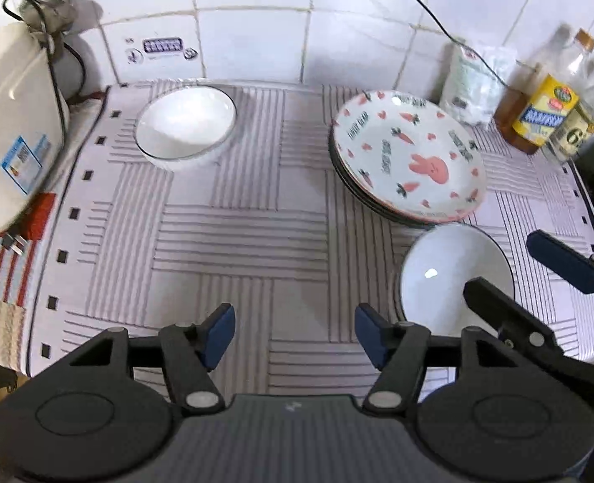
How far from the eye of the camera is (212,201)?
1.086 feet

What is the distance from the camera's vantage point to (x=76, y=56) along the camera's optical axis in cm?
32.5

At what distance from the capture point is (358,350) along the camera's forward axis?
28.0 cm

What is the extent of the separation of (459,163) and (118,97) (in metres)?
0.493

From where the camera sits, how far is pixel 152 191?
1.085ft

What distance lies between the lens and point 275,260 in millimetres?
310

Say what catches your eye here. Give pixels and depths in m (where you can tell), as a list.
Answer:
- white bag (476,84): 0.351 m
- cream rice cooker (0,125)
- striped cloth (246,238): 0.317 m
- white bowl (186,121): 0.348 m

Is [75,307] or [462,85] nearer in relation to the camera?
[75,307]

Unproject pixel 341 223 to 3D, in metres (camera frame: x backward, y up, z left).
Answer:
(-0.333, 0.019, -0.047)

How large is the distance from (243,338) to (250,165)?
0.194 metres

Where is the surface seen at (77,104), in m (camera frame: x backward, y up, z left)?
(-0.383, 0.225, 0.361)

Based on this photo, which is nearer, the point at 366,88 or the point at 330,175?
the point at 330,175

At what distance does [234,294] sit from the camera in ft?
0.959

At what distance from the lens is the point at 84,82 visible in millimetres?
372

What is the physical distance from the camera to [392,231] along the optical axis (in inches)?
13.16

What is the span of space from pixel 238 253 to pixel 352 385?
0.170 meters

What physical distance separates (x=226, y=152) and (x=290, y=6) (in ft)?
0.697
